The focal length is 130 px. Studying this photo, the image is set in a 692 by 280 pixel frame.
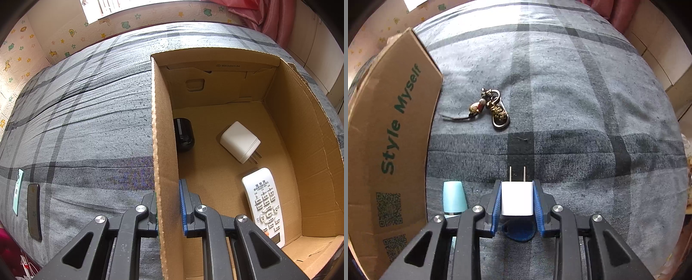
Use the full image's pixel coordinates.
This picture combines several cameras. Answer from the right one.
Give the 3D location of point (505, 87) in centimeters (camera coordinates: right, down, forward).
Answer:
(-1.6, -8.1, 15.9)

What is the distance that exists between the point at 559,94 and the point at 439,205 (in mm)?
193

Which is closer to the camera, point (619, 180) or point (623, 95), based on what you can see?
point (619, 180)

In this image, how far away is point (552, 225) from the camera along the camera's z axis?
0.07 meters

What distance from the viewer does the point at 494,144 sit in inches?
5.46

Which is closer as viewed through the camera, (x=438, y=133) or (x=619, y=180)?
(x=619, y=180)

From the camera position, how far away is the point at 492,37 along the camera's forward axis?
19.9 centimetres

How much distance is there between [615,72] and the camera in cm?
15.6

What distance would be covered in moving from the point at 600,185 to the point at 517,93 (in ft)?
0.47

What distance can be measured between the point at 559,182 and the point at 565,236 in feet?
0.22

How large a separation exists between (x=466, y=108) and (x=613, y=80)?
228 millimetres

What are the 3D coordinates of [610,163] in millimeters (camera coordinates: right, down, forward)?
(100, 15, 117)

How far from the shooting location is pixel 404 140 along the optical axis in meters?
0.10

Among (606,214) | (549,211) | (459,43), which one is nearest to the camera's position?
(549,211)

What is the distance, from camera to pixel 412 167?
10.9cm

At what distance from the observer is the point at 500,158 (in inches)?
5.24

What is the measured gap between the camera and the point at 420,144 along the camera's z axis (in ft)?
0.41
